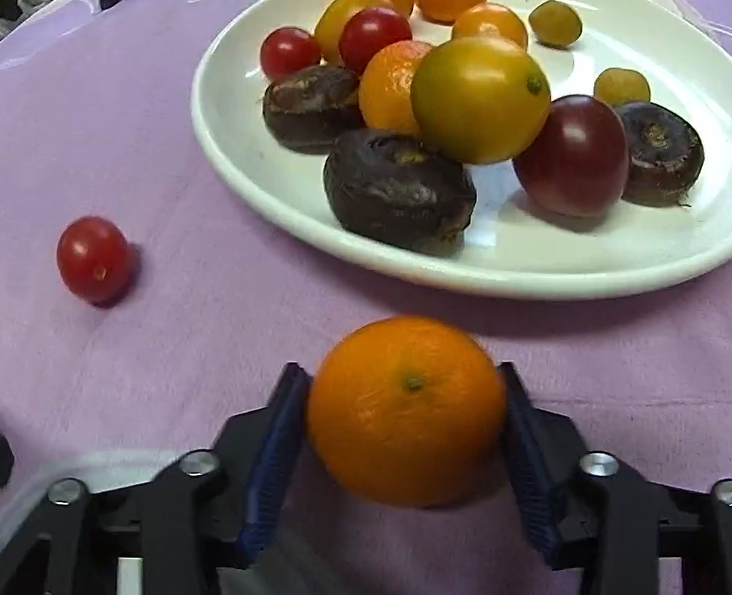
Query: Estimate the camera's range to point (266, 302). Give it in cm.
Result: 14.8 centimetres.
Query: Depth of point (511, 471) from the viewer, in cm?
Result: 9.7 centimetres.
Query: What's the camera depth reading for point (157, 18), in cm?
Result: 28.6 centimetres.
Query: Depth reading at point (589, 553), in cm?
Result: 6.6 centimetres.
